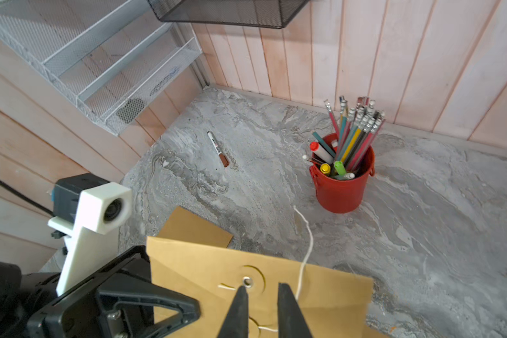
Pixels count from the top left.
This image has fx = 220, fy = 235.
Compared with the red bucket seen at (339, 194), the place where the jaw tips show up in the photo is lower.
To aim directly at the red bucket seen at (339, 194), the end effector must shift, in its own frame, down.
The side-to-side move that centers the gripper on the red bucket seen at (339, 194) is 124mm right.
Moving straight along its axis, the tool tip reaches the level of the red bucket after 257mm.
